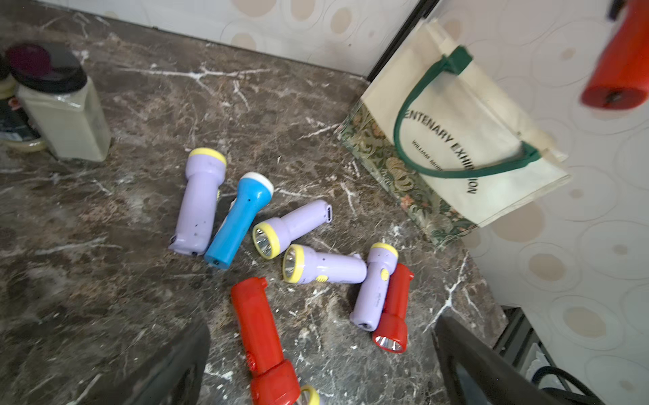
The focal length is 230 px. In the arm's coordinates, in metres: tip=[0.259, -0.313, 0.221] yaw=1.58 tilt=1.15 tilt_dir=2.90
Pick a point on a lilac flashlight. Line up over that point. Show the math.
Lilac flashlight: pixel (384, 255)
Where the gripper would land: (226, 356)
Offset right in the picture ≈ 0.197 m
Offset up in the picture ≈ 0.127 m
Picture right, in the arm's axes = (cos(yaw), sin(yaw)) = (cos(1.58), sin(1.58)) = (-0.009, 1.000)
Picture up, in the arm's axes = (-sin(yaw), cos(yaw)) = (-1.000, -0.009)
Move = offset right × picture right + offset up × picture up = 0.197 × (-0.009, 1.000) + 0.127 × (-1.000, -0.009) = (-0.129, 0.196) m
Target = tip + move = (0.259, -0.313) + (-0.129, 0.196) = (0.130, -0.117) m
Length of the move = √((-0.129)² + 0.196²) = 0.235 m
Already lined up (within 0.02 m)? 0.235 ≥ 0.02, so no
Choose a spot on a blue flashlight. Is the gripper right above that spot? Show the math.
Blue flashlight: pixel (255, 187)
Where the gripper would land: (226, 356)
Offset right in the picture ≈ -0.013 m, after correcting for the viewing angle (in raw pixels, the point is right of the landing spot)
Offset up in the picture ≈ 0.171 m
Picture right, in the arm's axes = (cos(yaw), sin(yaw)) = (cos(1.58), sin(1.58)) = (-0.009, 1.000)
Picture up, in the arm's axes = (-sin(yaw), cos(yaw)) = (-1.000, -0.009)
Move = offset right × picture right + offset up × picture up = -0.013 × (-0.009, 1.000) + 0.171 × (-1.000, -0.009) = (-0.171, -0.015) m
Target = tip + move = (0.259, -0.313) + (-0.171, -0.015) = (0.088, -0.328) m
Length of the move = √((-0.171)² + (-0.015)²) = 0.172 m
Lined up (within 0.02 m)? 0.172 ≥ 0.02, so no
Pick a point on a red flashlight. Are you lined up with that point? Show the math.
Red flashlight: pixel (390, 333)
Where the gripper would land: (226, 356)
Offset right in the picture ≈ 0.195 m
Offset up in the picture ≈ 0.026 m
Picture right, in the arm's axes = (cos(yaw), sin(yaw)) = (cos(1.58), sin(1.58)) = (-0.009, 1.000)
Picture up, in the arm's axes = (-sin(yaw), cos(yaw)) = (-1.000, -0.009)
Move = offset right × picture right + offset up × picture up = 0.195 × (-0.009, 1.000) + 0.026 × (-1.000, -0.009) = (-0.028, 0.195) m
Target = tip + move = (0.259, -0.313) + (-0.028, 0.195) = (0.231, -0.118) m
Length of the move = √((-0.028)² + 0.195²) = 0.197 m
Lined up (within 0.02 m)? 0.197 ≥ 0.02, so no
